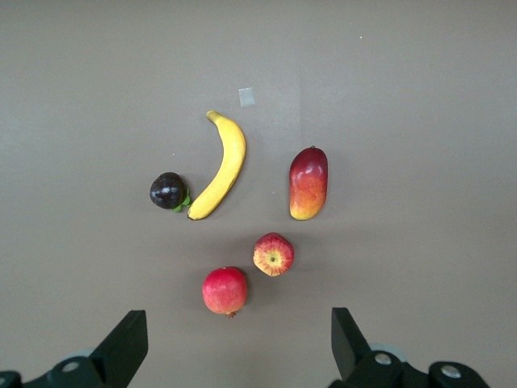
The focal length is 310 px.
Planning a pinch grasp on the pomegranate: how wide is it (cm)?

The width across the pomegranate works out to 7.4 cm.

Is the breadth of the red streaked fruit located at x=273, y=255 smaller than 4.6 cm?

no

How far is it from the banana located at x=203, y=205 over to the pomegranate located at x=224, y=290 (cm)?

The banana located at x=203, y=205 and the pomegranate located at x=224, y=290 are 14.5 cm apart.

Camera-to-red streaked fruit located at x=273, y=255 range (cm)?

The estimated depth of the red streaked fruit located at x=273, y=255 from the camera is 51.0 cm.

